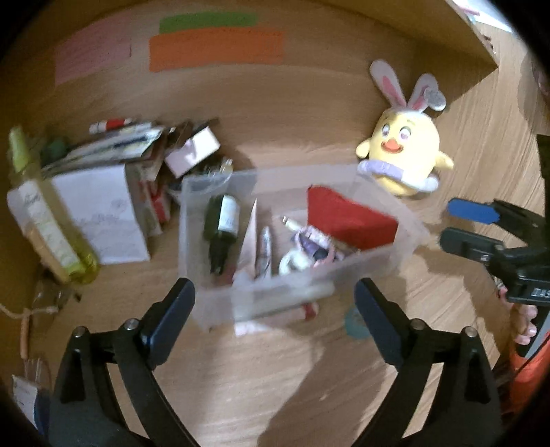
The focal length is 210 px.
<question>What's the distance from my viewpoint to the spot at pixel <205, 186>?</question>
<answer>Around 25.4 cm</answer>
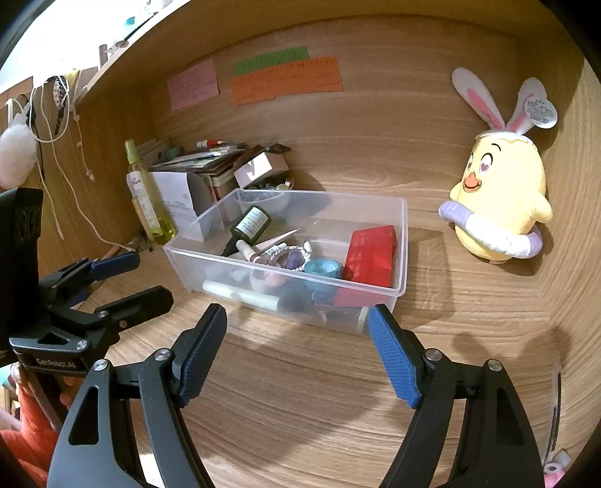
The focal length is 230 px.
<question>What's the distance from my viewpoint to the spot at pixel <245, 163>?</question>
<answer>Around 36.9 cm</answer>
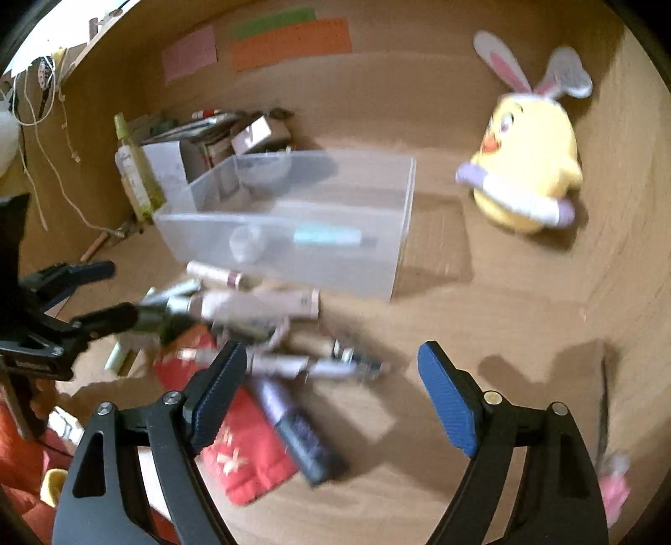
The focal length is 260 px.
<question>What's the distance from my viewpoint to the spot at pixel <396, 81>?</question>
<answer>Around 29.1 cm</answer>
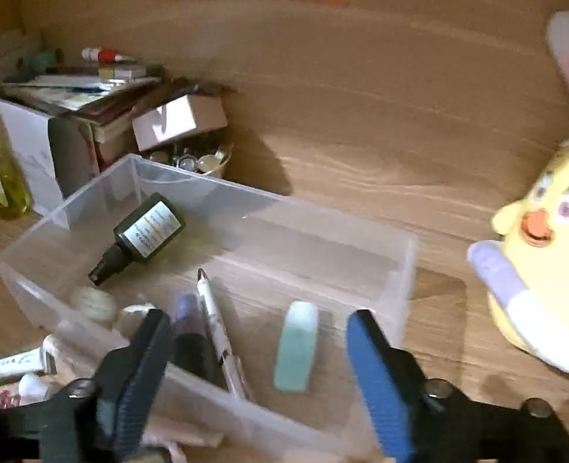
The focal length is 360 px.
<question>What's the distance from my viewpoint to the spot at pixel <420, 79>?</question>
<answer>Around 28.9 cm</answer>
